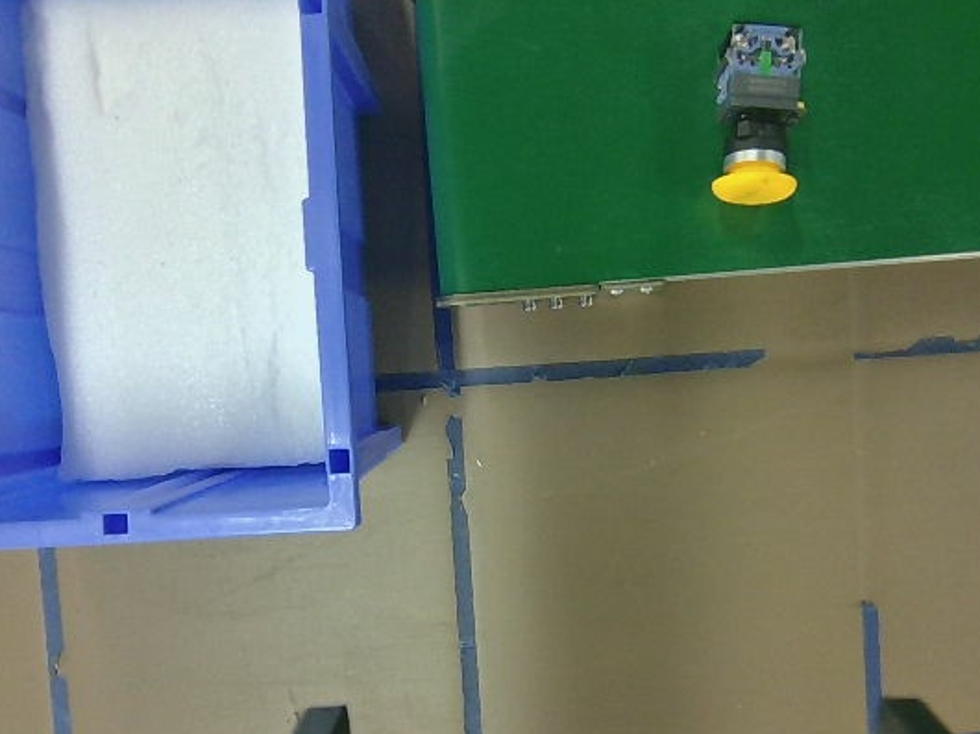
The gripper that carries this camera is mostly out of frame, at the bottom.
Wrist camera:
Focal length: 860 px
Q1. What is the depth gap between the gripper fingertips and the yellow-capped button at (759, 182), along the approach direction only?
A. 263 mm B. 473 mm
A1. A.

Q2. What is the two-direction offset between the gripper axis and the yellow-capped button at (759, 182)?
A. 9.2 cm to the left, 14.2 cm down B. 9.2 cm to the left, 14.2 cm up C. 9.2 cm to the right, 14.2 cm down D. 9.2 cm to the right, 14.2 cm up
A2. D.

